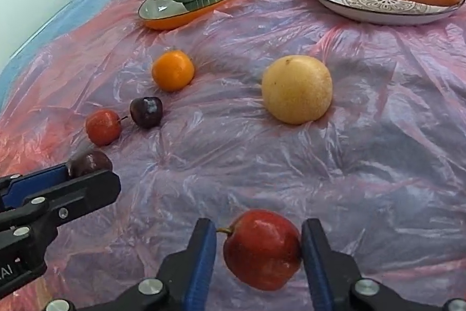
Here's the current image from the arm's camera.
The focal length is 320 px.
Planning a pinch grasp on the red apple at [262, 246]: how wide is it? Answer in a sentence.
Width-wise, the red apple at [262, 246] comes in at 3.0 centimeters.

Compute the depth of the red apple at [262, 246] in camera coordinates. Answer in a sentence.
The picture puts the red apple at [262, 246] at a depth of 10.7 centimeters.

